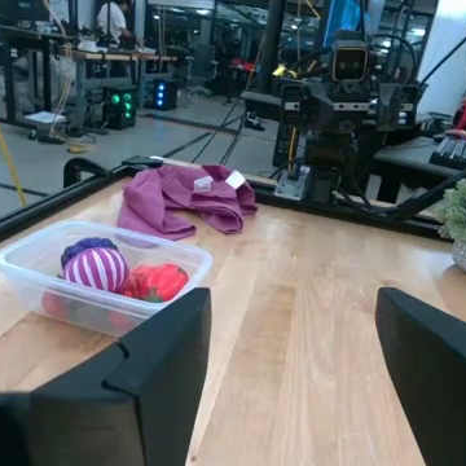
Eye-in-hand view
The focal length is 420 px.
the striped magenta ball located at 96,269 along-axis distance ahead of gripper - 23 centimetres
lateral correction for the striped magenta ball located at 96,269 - left
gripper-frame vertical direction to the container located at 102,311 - down
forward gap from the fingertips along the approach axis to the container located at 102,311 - 21 centimetres
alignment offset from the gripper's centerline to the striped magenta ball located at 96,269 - left by 15 centimetres, down by 9 centimetres
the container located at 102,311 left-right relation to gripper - left
